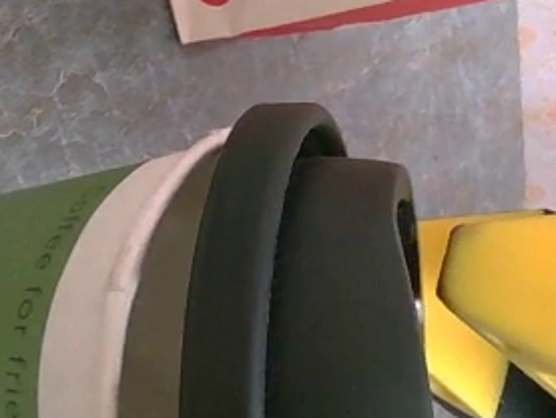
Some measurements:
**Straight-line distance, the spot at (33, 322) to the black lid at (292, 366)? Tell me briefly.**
3.9 centimeters or so.

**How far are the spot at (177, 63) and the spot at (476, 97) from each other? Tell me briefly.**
Best guess: 34.1 centimeters.

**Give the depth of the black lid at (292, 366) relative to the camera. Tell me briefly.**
It's roughly 9.6 centimeters from the lens.

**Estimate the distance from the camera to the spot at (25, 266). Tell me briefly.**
Around 11.7 centimeters.

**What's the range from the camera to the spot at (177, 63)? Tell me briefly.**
Its depth is about 29.3 centimeters.

